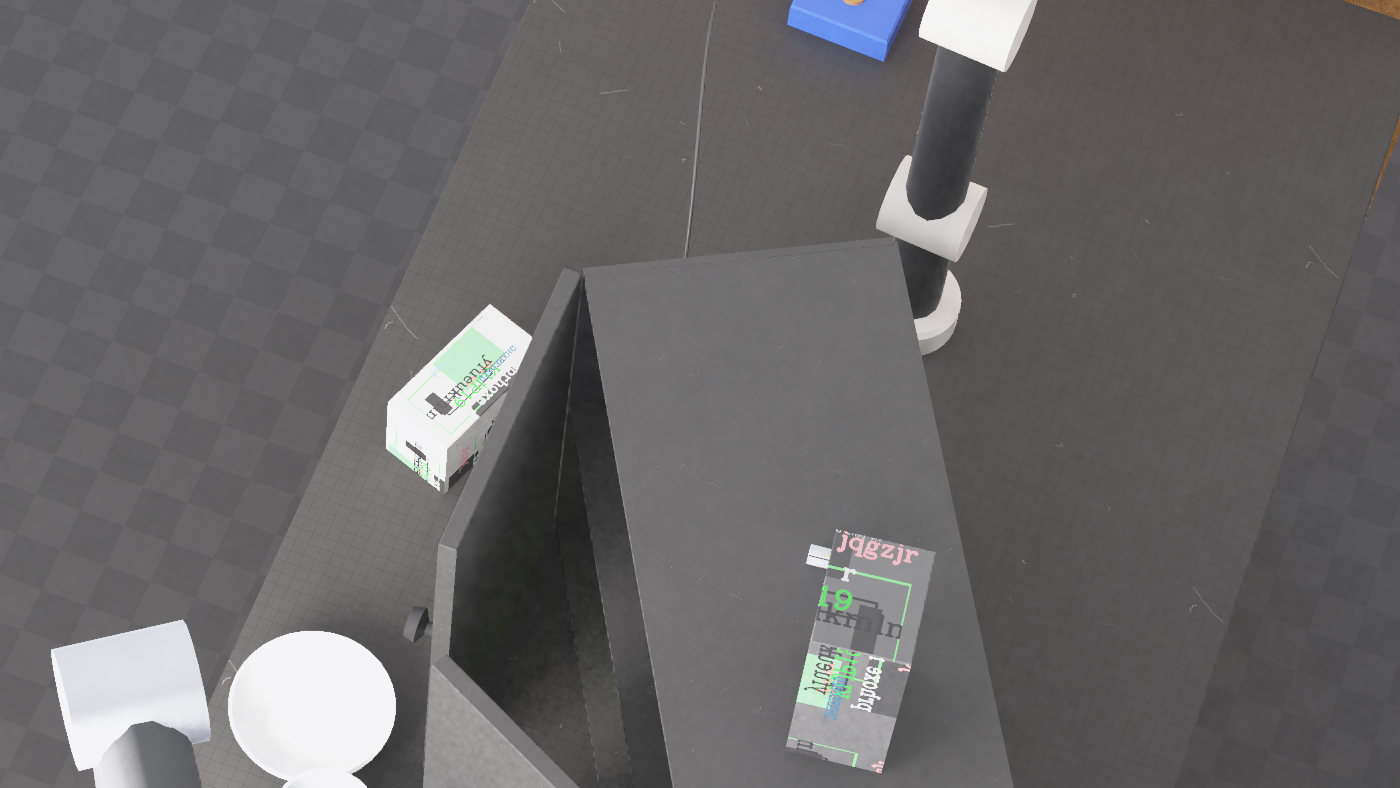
what depth is pixel (616, 433) at
In m, please.
=> About 3.3m.
distance from camera to the box at (456, 399)? In m, please.
=> About 3.6m.
what is distance between the bowl at (311, 704) and the box at (456, 399)
In m, please.
=> About 0.3m.
Which is at less depth: pixel (280, 391) or the bowl at (311, 704)?
=> The bowl at (311, 704).
